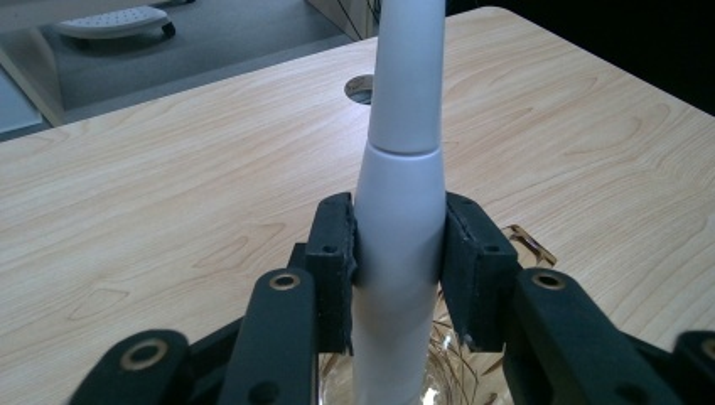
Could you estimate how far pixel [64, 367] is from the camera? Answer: 7 inches, roughly.
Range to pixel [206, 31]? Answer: Roughly 65 inches from the viewpoint.
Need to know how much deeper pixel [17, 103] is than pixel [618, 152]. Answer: Approximately 31 inches.
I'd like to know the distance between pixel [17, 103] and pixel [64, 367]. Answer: Best guess: 51 inches.
